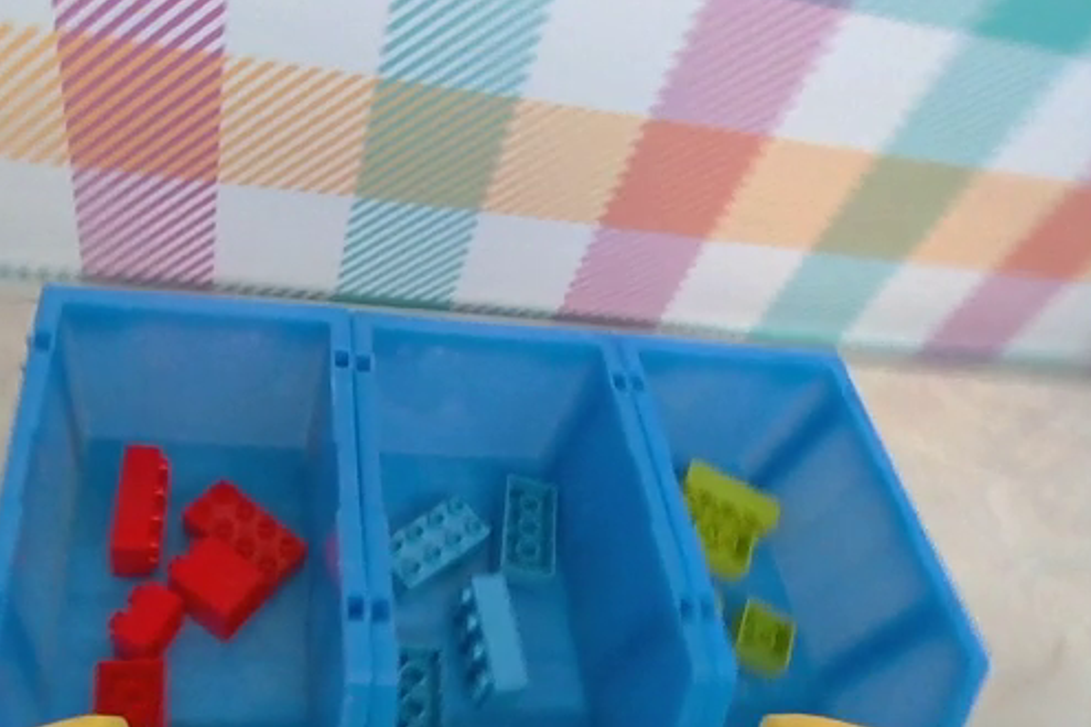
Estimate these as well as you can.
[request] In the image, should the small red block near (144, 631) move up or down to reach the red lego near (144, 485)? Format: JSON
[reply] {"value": "up"}
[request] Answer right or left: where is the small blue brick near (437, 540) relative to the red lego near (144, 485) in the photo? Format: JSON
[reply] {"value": "right"}
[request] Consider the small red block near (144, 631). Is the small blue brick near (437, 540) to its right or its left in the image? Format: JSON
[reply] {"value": "right"}
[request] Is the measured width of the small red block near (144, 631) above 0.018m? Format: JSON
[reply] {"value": true}
